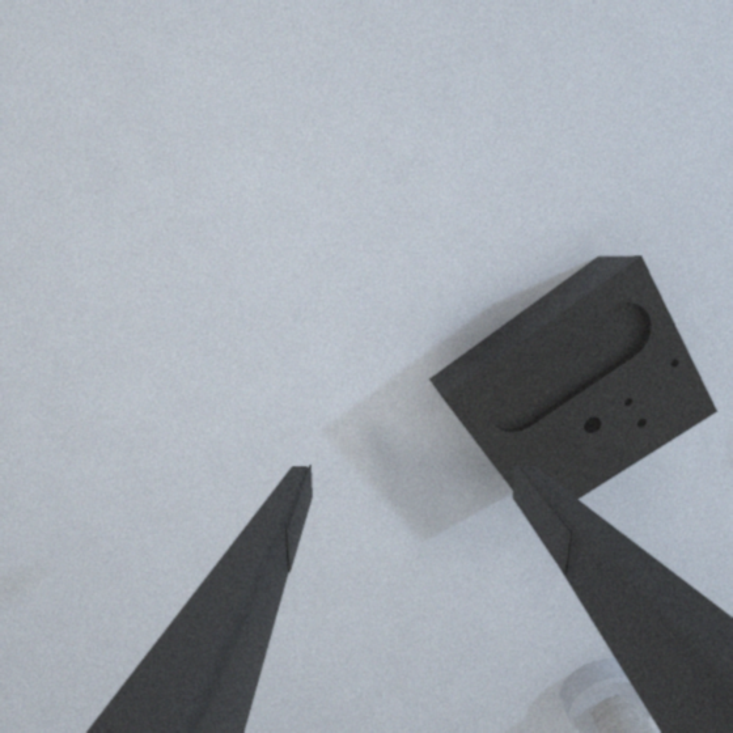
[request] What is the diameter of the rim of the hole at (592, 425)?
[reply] Approx. 12 millimetres.
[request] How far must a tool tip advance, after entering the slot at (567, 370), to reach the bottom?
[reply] Approx. 5 millimetres.
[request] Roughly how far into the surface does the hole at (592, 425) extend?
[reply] Approx. 9 millimetres.
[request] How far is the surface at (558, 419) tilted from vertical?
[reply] Approx. 90°.
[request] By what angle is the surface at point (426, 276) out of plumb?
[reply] Approx. 90°.
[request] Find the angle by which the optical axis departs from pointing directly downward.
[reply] Approx. 17°.
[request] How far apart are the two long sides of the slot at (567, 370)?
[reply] Approx. 38 millimetres.
